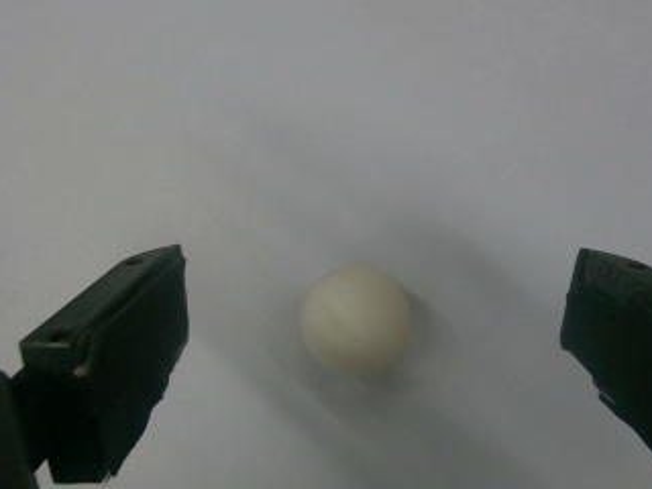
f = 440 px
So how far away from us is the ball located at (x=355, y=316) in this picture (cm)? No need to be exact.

15

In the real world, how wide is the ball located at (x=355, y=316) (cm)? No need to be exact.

4

